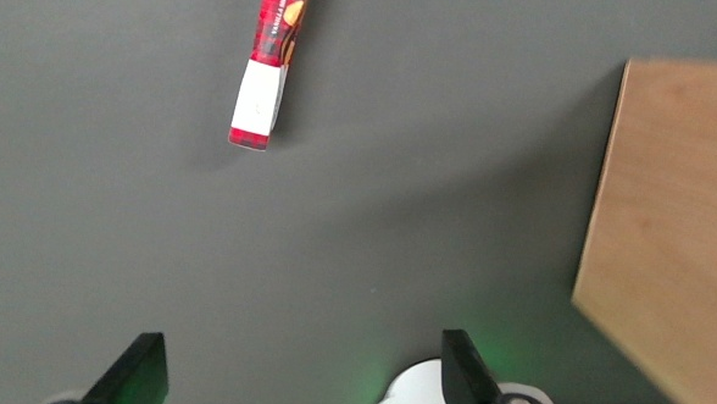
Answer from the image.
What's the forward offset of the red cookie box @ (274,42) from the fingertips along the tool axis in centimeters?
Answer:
33.5 cm.
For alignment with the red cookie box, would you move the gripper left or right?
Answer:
Left.
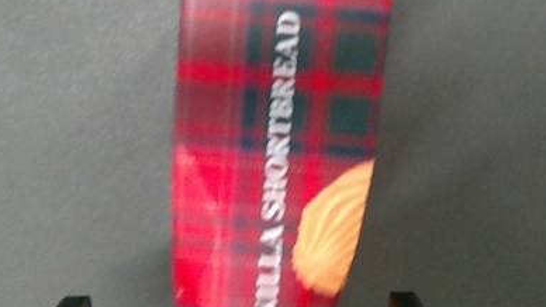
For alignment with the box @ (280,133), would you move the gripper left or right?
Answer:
Right.
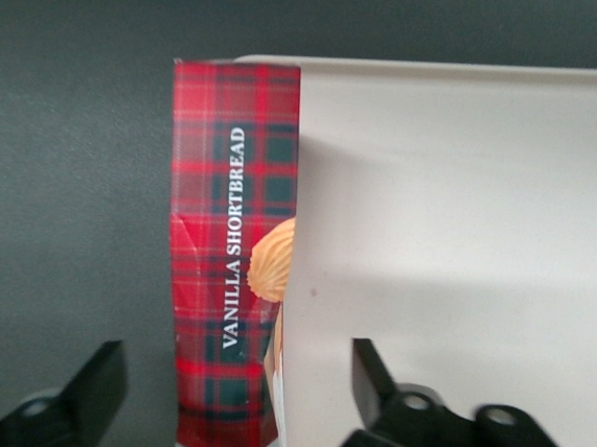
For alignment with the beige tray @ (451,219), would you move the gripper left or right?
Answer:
Right.
